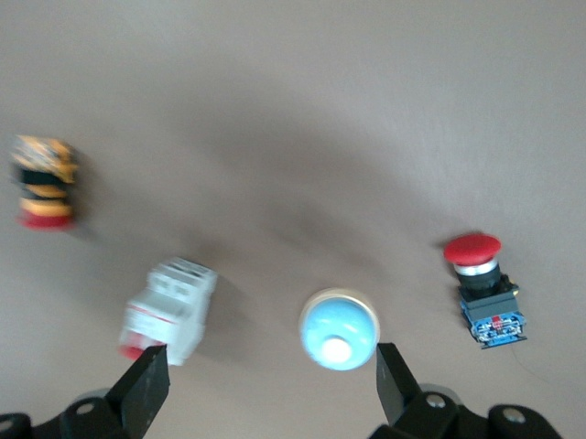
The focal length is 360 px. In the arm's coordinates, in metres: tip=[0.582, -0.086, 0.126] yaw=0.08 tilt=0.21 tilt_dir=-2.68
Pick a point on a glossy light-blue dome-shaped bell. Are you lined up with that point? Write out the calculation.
Glossy light-blue dome-shaped bell: at (339, 322)
Spot straight below the gripper: (312, 260)
Offset right in the image ≈ 0.024 m
Offset up in the image ≈ -0.038 m
Image right, in the arm's axes = (cos(yaw), sin(yaw)) = (cos(0.08), sin(0.08)) = (0.997, 0.080)
Image up, in the arm's axes = (-sin(yaw), cos(yaw)) = (-0.080, 0.997)
Move = offset right · image right + offset up · image up = 0.024 · (0.997, 0.080) + (-0.038) · (-0.080, 0.997) = (0.027, -0.036) m
New position = tip + move = (0.582, -0.086) + (0.027, -0.036) = (0.609, -0.122) m
Distance to move = √(0.027² + (-0.036)²) = 0.045 m
Lined up (within 0.02 m)? 0.045 ≥ 0.02, so no
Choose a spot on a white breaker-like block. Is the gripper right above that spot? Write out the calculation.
White breaker-like block: at (166, 315)
Spot straight below the gripper: (312, 260)
Offset right in the image ≈ -0.102 m
Offset up in the image ≈ -0.029 m
Image right, in the arm's axes = (cos(yaw), sin(yaw)) = (cos(0.08), sin(0.08)) = (0.997, 0.080)
Image up, in the arm's axes = (-sin(yaw), cos(yaw)) = (-0.080, 0.997)
Move = offset right · image right + offset up · image up = -0.102 · (0.997, 0.080) + (-0.029) · (-0.080, 0.997) = (-0.099, -0.037) m
New position = tip + move = (0.582, -0.086) + (-0.099, -0.037) = (0.483, -0.123) m
Distance to move = √((-0.099)² + (-0.037)²) = 0.106 m
Lined up (within 0.02 m)? 0.106 ≥ 0.02, so no
